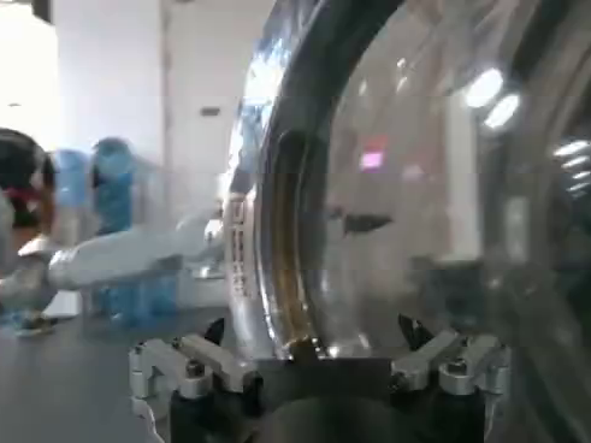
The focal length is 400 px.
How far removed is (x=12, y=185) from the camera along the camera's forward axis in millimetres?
1643

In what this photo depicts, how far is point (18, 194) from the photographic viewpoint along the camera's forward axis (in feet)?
5.454

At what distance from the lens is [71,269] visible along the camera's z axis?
2.091ft

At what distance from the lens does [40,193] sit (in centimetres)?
175.0

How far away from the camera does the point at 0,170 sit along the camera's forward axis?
63.48 inches

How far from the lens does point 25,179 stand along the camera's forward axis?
66.59 inches
